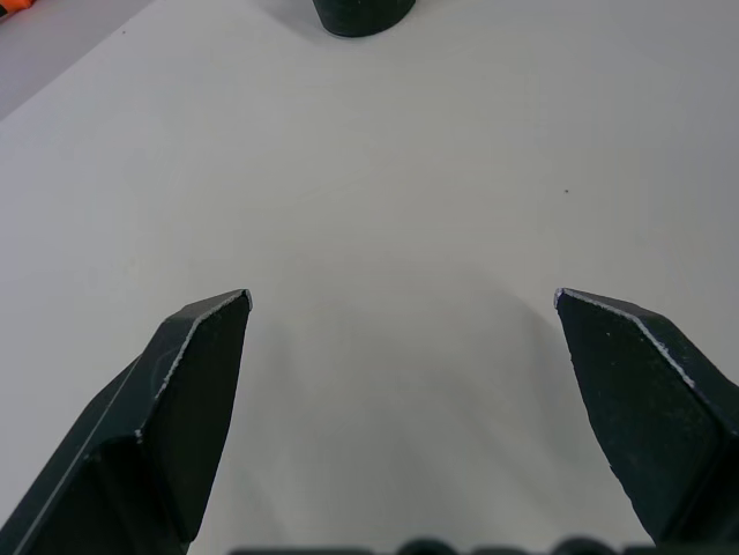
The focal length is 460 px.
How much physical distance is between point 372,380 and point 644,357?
72 millimetres

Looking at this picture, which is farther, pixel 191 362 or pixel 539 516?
pixel 539 516

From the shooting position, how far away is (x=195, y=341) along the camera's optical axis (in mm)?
71

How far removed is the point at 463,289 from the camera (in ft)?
0.435

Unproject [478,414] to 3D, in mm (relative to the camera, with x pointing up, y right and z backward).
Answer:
(-36, 27, -115)

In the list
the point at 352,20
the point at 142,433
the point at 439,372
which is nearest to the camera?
the point at 142,433

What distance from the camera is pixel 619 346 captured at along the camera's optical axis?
0.254ft

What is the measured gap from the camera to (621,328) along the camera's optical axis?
77 mm

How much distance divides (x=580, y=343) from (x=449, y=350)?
0.040 meters

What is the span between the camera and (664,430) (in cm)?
6.6

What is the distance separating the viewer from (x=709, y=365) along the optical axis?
0.064 meters

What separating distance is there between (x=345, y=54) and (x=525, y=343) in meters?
0.154

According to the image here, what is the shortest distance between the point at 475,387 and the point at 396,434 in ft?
0.078

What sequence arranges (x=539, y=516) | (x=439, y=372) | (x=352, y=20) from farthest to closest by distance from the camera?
1. (x=352, y=20)
2. (x=439, y=372)
3. (x=539, y=516)

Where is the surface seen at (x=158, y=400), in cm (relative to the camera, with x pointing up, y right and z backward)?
(-1.7, -2.9, -6.0)

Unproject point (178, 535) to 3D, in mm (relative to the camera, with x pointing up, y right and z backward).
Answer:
(-40, -29, -67)

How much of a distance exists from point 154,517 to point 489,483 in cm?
7.4

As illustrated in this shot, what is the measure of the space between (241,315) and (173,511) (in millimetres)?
40

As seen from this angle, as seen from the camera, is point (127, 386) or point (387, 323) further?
point (387, 323)

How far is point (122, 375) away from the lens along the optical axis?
67mm

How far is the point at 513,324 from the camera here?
12.2cm

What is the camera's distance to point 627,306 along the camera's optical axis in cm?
8.2

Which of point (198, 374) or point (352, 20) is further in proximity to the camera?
point (352, 20)
